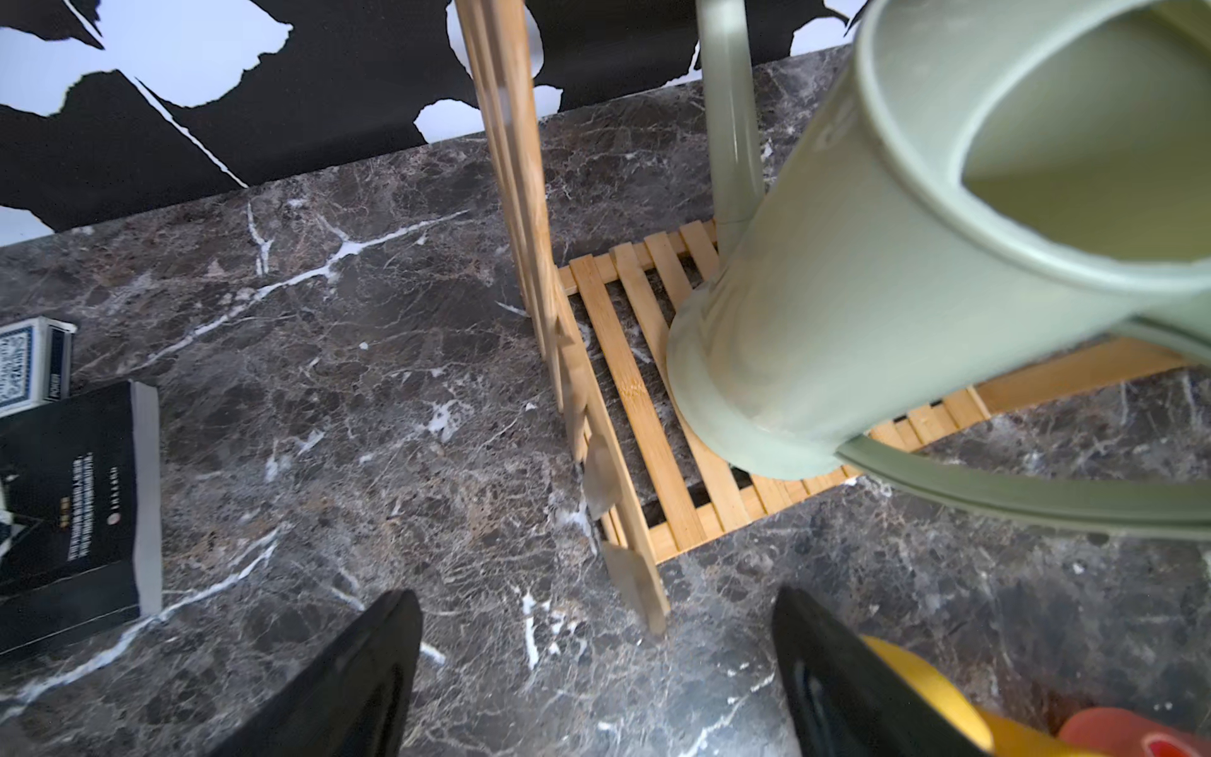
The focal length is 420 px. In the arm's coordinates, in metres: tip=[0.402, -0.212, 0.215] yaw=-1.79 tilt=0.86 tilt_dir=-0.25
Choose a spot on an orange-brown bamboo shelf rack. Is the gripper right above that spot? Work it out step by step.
Orange-brown bamboo shelf rack: at (960, 405)
Where the gripper would land: (586, 573)
Error right in the picture ≈ 0.267 m
Error up in the picture ≈ 0.100 m
Picture right, in the arm's axes = (cos(yaw), sin(yaw)) = (cos(-1.79), sin(-1.79)) = (-0.217, -0.976)
Picture up, in the arm's axes = (-sin(yaw), cos(yaw)) = (0.976, -0.217)
Move = error right * picture right + error up * picture up = 0.267 * (-0.217, -0.976) + 0.100 * (0.976, -0.217) = (0.040, -0.282) m
Goal = tip + move = (0.402, -0.212) + (0.040, -0.282) = (0.442, -0.494) m
Length of the move = sqrt(0.040^2 + (-0.282)^2) = 0.285 m
Lined up (within 0.02 m)? 0.285 >= 0.02, so no
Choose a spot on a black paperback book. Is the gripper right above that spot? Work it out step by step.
Black paperback book: at (103, 432)
Where the gripper would land: (586, 573)
Error right in the picture ≈ -0.321 m
Error up in the picture ≈ 0.081 m
Picture right, in the arm's axes = (cos(yaw), sin(yaw)) = (cos(-1.79), sin(-1.79)) = (-0.217, -0.976)
Picture up, in the arm's axes = (-sin(yaw), cos(yaw)) = (0.976, -0.217)
Move = error right * picture right + error up * picture up = -0.321 * (-0.217, -0.976) + 0.081 * (0.976, -0.217) = (0.149, 0.296) m
Goal = tip + move = (0.402, -0.212) + (0.149, 0.296) = (0.551, 0.084) m
Length of the move = sqrt(0.149^2 + 0.296^2) = 0.331 m
Lined up (within 0.02 m)? 0.331 >= 0.02, so no
